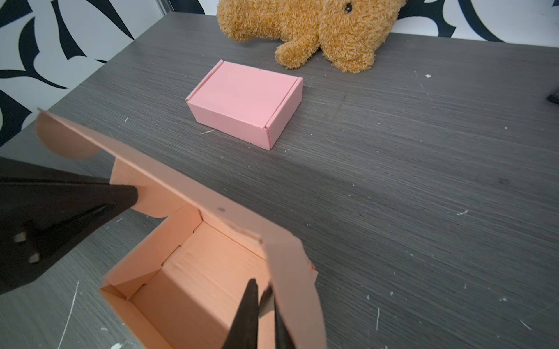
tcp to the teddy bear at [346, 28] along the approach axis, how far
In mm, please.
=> Approx. 295 mm
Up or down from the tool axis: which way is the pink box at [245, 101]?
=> Up
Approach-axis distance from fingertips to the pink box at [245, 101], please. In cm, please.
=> Approx. 23.8 cm
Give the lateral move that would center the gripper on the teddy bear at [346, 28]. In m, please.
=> 0.125 m right
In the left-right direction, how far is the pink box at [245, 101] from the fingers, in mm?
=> 28 mm left
